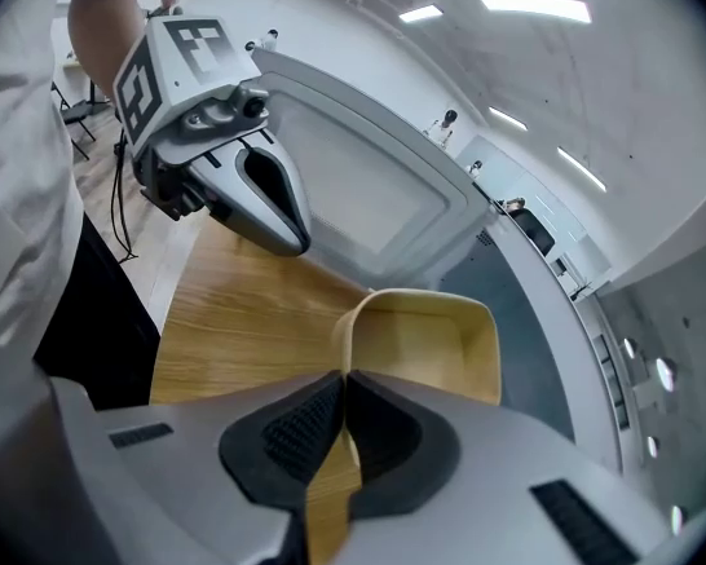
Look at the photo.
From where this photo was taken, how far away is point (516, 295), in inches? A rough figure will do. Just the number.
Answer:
13
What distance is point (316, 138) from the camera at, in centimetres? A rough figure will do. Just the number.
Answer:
20
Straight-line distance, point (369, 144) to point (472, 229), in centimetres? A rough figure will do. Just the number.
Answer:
17
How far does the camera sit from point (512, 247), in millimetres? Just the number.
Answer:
181
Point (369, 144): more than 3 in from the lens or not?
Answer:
Yep
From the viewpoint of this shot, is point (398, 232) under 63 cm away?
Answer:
Yep
